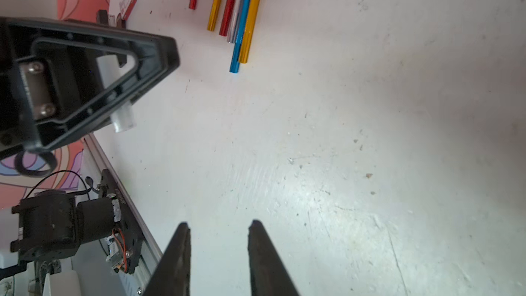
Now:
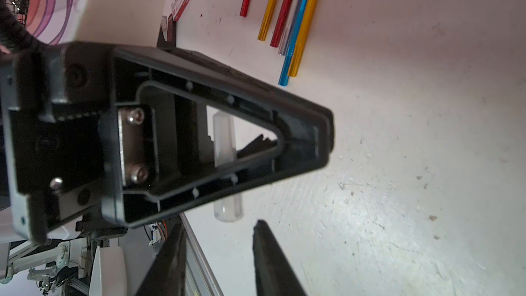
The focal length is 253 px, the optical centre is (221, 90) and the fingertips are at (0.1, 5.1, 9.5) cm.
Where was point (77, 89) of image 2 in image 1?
out of view
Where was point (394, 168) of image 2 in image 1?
[335, 136]
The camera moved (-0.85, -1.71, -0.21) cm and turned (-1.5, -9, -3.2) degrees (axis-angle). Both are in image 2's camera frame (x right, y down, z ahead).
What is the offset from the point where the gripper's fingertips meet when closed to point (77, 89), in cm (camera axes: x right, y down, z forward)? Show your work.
Match in image 1: out of view, so can't triangulate
Depth ≈ 9.1 cm
Right of the camera = (x - centre x) * depth / focal length = (77 - 221) * 9.1 / 253 = -5.2 cm
Down from the camera = (y - centre y) * depth / focal length = (89 - 90) * 9.1 / 253 = 0.0 cm
From the fingertips = (right, down, depth) - fingertips = (-5.2, 0.0, 9.1) - (0.1, 5.1, 9.5) = (-5.3, -5.1, -0.4) cm
Would the fingertips close on that exact spot? no
